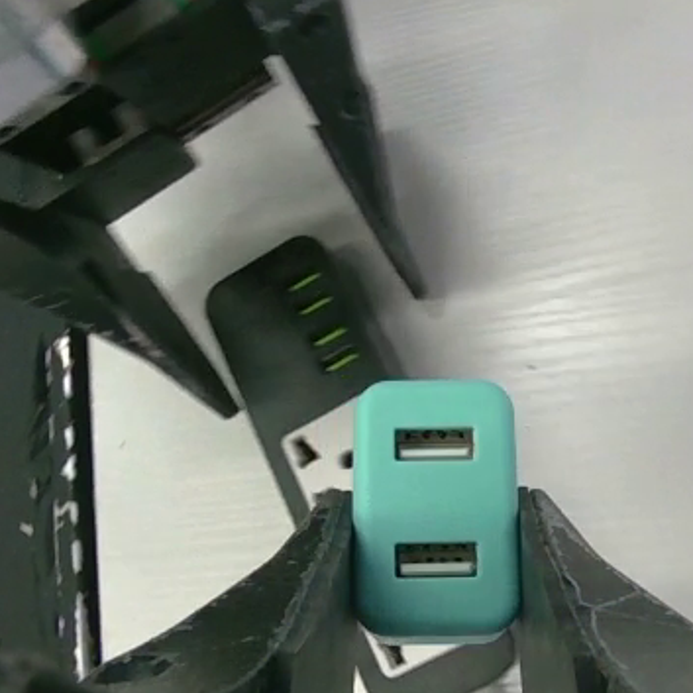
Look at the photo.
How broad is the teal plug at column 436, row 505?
Close to 0.024 m.
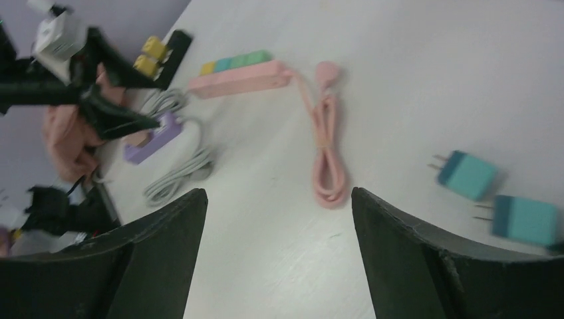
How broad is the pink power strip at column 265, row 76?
Close to 0.046 m.
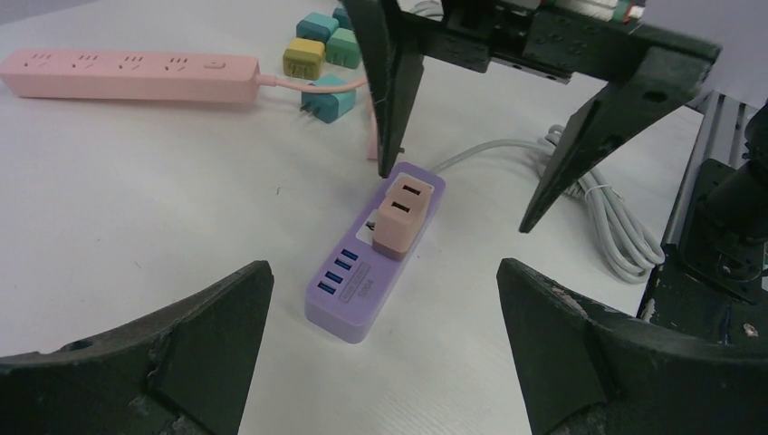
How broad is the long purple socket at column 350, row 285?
Close to 0.050 m.
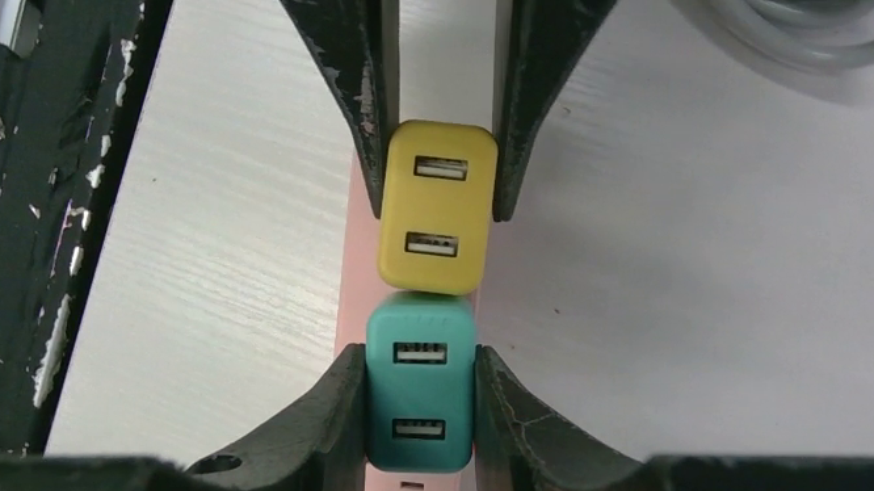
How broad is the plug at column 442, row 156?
Close to 0.025 m.
